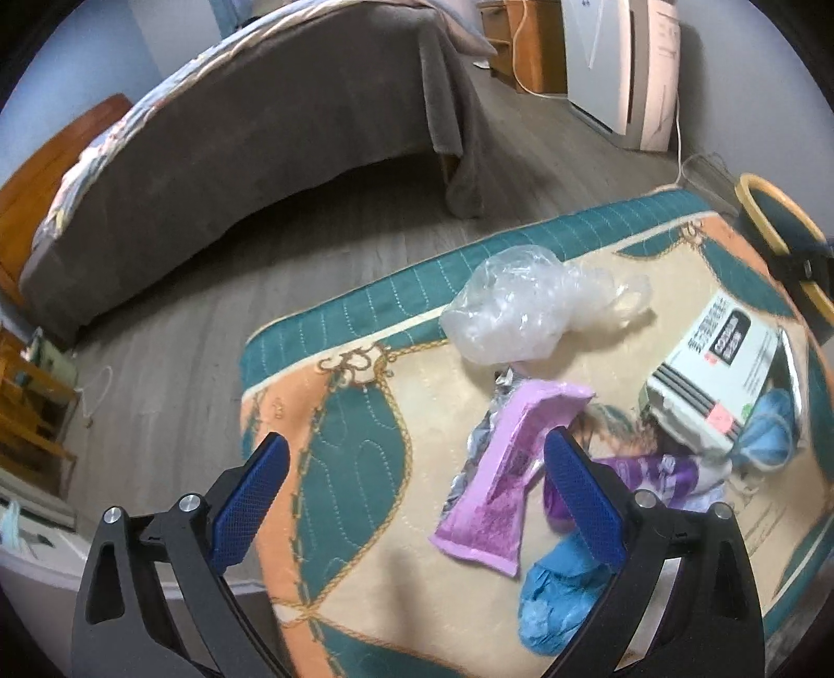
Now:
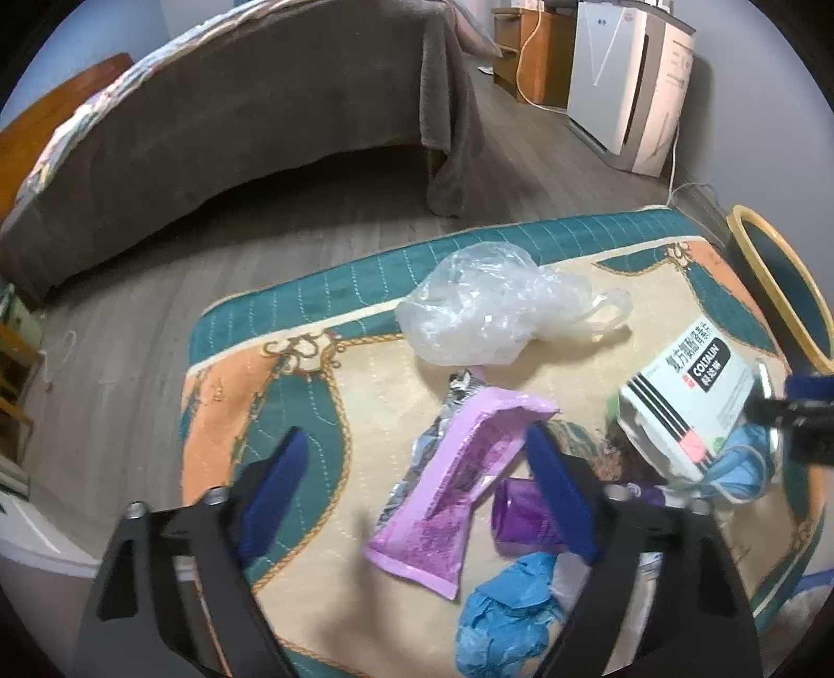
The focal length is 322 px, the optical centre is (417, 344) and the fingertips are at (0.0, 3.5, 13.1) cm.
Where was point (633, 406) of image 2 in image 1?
[659, 393]
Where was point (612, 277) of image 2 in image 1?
[633, 264]
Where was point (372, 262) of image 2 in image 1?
[409, 274]
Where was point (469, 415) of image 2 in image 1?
[516, 407]
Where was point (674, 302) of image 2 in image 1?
[692, 280]
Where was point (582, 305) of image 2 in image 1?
[607, 295]
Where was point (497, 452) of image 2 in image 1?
[544, 438]
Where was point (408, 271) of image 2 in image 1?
[445, 281]
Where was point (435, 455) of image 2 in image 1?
[489, 446]
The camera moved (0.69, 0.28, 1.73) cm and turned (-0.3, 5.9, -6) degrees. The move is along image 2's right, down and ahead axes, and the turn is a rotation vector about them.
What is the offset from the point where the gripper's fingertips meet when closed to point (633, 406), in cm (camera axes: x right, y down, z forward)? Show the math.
Match in image 1: (659, 393)
Lens distortion: too large to triangulate
Depth ≈ 14.1 cm
Right of the camera ≈ 11.5 cm
Down from the camera ≈ 3.3 cm
From the fingertips = (right, down, depth) - fingertips = (11.5, 3.3, 14.1) - (0.0, 3.5, 13.1) = (11.5, -0.2, 1.0) cm
If I closed now, would that point be between the fingertips? no
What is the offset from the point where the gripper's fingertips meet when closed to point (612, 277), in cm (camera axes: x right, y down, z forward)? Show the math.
Match in image 1: (633, 264)
Lens distortion: too large to triangulate
Depth ≈ 20.7 cm
Right of the camera ≈ 14.7 cm
Down from the camera ≈ -5.0 cm
From the fingertips = (right, down, depth) - fingertips = (14.7, -5.0, 20.7) - (0.0, 3.5, 13.1) = (14.7, -8.5, 7.6) cm
If I closed now, would that point be between the fingertips? no
